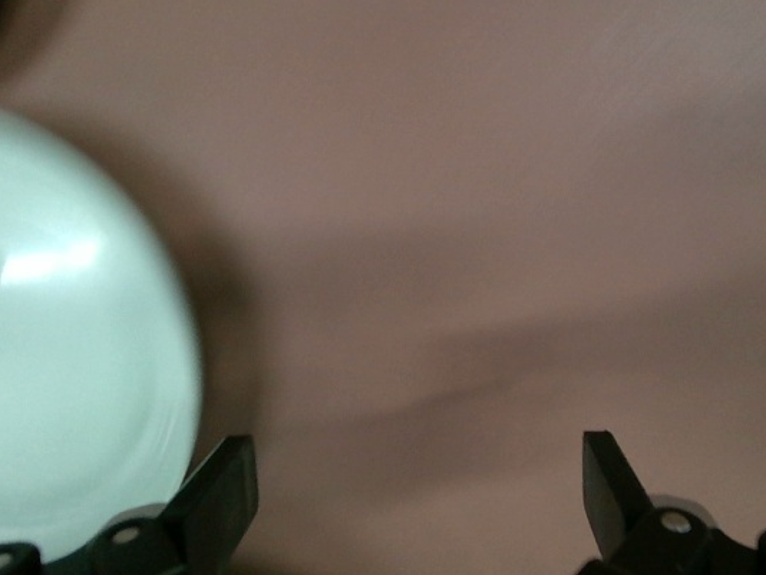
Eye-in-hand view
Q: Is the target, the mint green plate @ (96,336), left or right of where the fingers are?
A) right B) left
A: B
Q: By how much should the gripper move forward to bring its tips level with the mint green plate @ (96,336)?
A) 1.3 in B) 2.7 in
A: B
